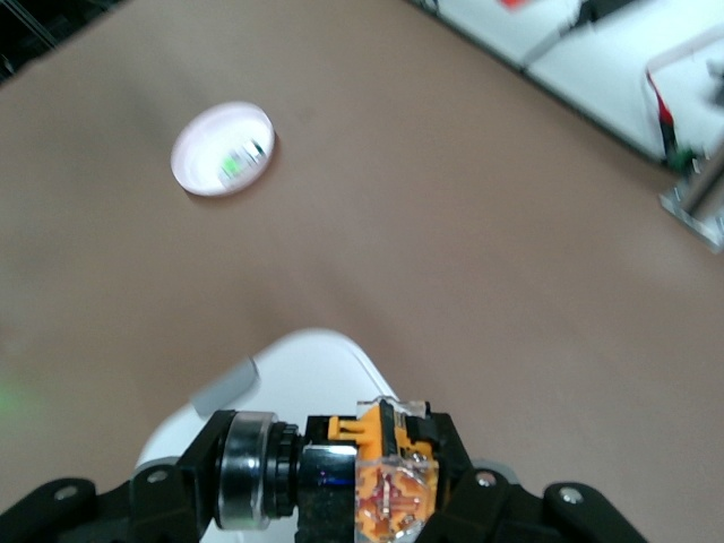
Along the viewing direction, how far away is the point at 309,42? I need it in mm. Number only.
825

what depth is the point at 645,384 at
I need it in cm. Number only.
45.4

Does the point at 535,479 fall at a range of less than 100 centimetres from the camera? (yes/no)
Yes

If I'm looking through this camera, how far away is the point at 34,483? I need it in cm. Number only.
57.1

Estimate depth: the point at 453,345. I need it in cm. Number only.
51.5

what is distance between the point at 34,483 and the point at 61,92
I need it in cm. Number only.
82.2

